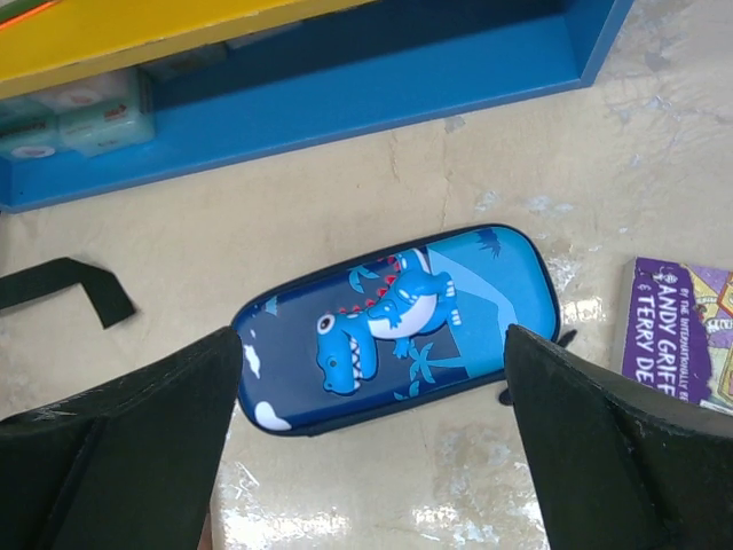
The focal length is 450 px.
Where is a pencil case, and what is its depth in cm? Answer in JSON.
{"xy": [387, 331], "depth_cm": 28.7}
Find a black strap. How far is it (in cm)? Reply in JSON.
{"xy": [26, 285], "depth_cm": 38.5}
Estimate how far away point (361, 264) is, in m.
0.30
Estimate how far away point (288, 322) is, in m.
0.30
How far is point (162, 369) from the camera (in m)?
0.10
